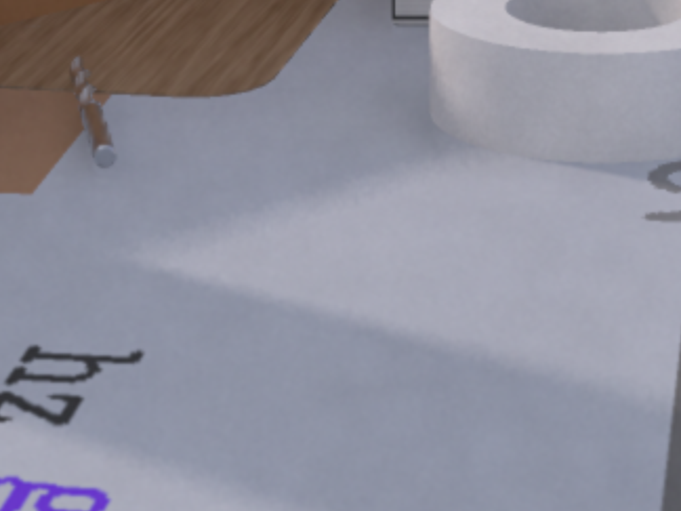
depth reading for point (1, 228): 17.1 inches
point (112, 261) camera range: 16.5 inches
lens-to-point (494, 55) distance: 18.2 inches
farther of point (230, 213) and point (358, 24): Point (358, 24)
